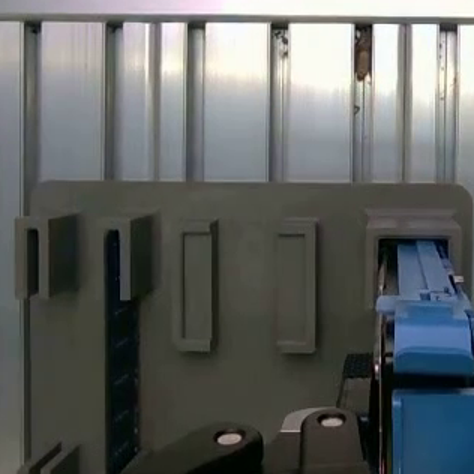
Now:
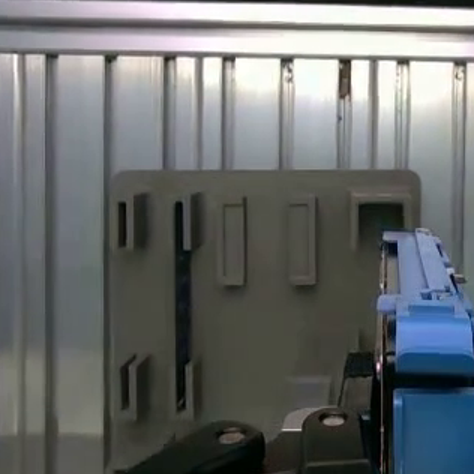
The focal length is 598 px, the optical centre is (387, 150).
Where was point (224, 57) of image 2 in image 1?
[190, 23]
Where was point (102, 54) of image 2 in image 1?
[20, 20]
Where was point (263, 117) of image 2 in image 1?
[246, 109]
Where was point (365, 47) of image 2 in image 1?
[392, 5]
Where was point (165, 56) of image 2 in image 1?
[108, 21]
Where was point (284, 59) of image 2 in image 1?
[276, 24]
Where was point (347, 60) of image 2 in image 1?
[366, 25]
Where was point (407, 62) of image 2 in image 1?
[454, 27]
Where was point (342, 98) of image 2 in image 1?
[360, 79]
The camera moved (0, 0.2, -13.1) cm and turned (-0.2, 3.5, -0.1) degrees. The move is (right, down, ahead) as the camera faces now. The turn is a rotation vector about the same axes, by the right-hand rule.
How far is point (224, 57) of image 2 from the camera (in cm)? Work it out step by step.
In image 1: (190, 23)
Lens distortion: small
Without the rotation = (190, 23) rotated by (0.2, -3.5, 0.1) degrees = (149, 18)
Shift in x = 149 − 224 = -75 px
Pixels from centre = 149 − 387 = -238 px
Depth = (focal length × move right − pixels from centre × move ahead) / shift = (598 × 0 − (-238) × (-13.1)) / (-75) = (0 − 3117.8) / (-75) = -3117.8 / (-75) = 41.6 cm
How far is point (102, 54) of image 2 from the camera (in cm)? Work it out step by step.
In image 1: (20, 20)
Lens distortion: too large to triangulate
Depth by eye ≈ 40.7 cm
